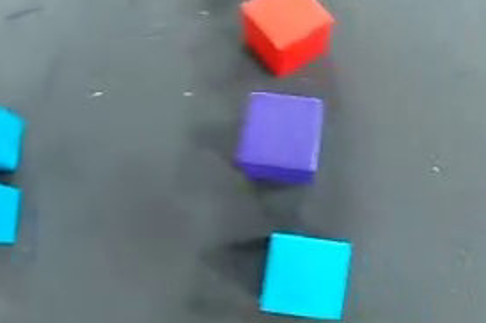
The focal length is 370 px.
(1) After turning the picture upside down, would the light-blue cube at (x=309, y=270) end up nearer the top edge than the purple cube at (x=281, y=137)?
Solution: yes
(2) If the image is revealed gradually from the bottom up, which of the light-blue cube at (x=309, y=270) or the purple cube at (x=281, y=137) appears first?
Solution: the light-blue cube
